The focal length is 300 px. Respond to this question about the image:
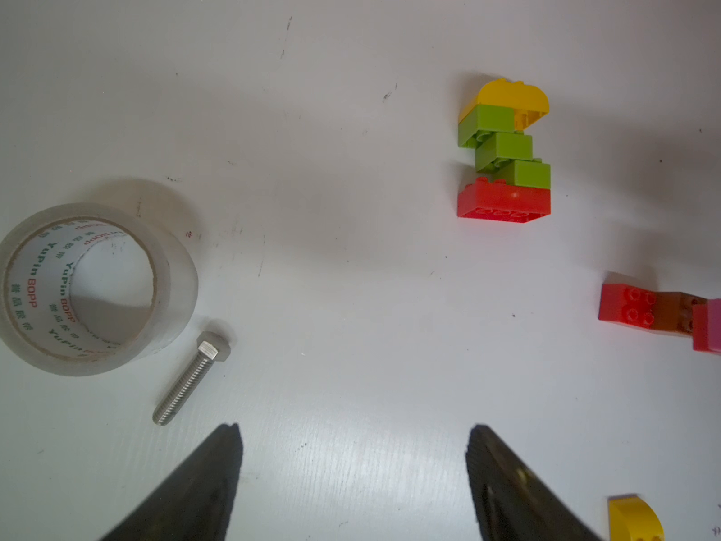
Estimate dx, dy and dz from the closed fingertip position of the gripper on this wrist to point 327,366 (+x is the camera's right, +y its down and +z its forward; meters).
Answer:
(-0.024, 0.020, 0.141)

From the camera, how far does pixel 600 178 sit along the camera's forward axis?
0.954 feet

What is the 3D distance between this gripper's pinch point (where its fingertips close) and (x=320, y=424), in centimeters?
15.4

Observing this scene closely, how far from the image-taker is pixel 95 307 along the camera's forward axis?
21.2cm

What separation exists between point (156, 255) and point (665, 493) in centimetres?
45.9

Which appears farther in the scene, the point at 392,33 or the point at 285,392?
the point at 392,33

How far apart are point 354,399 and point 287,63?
26.2cm

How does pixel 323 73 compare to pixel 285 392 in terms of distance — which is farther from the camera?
pixel 323 73

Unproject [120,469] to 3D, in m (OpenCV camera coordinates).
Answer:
(-0.169, 0.131, 0.208)

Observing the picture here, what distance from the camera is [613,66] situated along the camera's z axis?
0.992 ft

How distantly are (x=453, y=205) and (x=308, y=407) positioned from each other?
0.645 ft

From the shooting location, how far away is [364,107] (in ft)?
0.842

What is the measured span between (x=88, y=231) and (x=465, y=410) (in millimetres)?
304

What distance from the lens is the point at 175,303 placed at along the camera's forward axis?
19.0cm

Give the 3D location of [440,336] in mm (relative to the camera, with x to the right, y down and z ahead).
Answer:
(66, 52, 254)

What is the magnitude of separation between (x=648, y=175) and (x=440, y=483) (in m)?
0.334

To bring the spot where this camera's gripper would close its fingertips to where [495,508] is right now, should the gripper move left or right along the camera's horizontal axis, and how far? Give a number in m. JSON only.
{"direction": "right", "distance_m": 0.038}

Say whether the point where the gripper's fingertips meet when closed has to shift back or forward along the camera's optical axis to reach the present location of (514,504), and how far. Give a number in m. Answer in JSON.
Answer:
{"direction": "back", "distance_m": 0.027}

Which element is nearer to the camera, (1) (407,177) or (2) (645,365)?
(1) (407,177)

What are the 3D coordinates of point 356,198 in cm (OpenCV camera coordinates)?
(-0.4, -5.6, 25.0)

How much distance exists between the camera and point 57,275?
198mm

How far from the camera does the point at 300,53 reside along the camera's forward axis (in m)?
0.250

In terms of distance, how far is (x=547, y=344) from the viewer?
0.885 feet

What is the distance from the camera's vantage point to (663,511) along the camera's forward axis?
0.278 meters

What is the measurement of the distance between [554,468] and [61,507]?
377 millimetres
